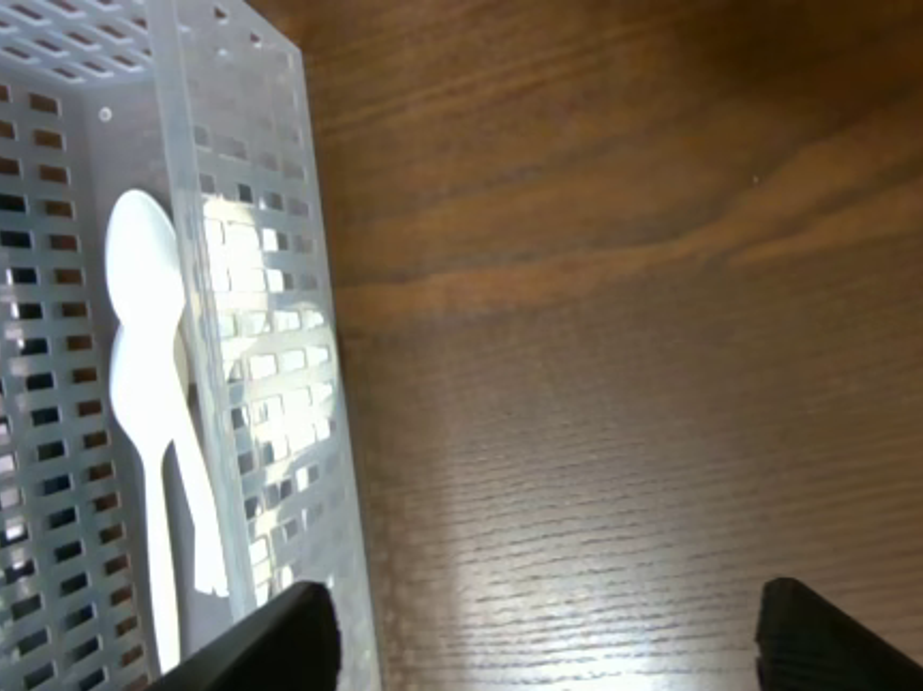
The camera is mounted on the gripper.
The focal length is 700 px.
In gripper coordinates, how is the perforated container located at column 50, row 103 offset from the fingertips in inches? Round it. Reply in plain English.
Move 8 inches left, 2 inches up and 9 inches forward.
